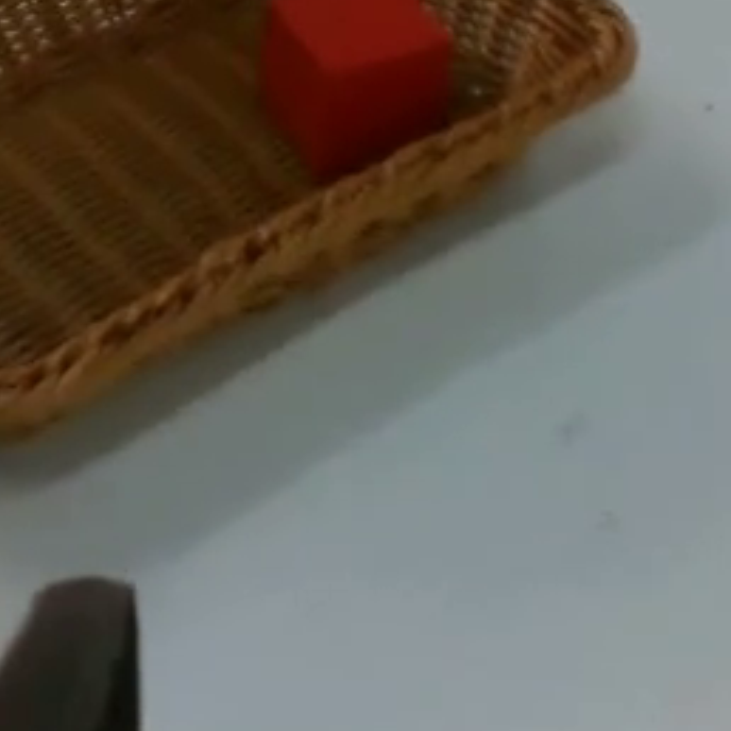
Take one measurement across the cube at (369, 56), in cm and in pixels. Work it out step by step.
True size: about 6.9 cm
Edges: (268, 107), (438, 22)
Size in pixels = sqrt((438 - 268)^2 + (107 - 22)^2) = 190 px
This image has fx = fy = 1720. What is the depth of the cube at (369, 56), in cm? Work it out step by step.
Distance from the camera = focal length * true size / size in pixels = 1720 * 6.9 / 190 = 62.5 cm
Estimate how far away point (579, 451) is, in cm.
54.2
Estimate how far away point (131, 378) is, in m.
0.56
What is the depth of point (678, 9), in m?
0.71
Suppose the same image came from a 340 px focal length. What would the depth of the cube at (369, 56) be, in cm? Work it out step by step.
Distance from the camera = focal length * true size / size in pixels = 340 * 6.9 / 190 = 12.3 cm
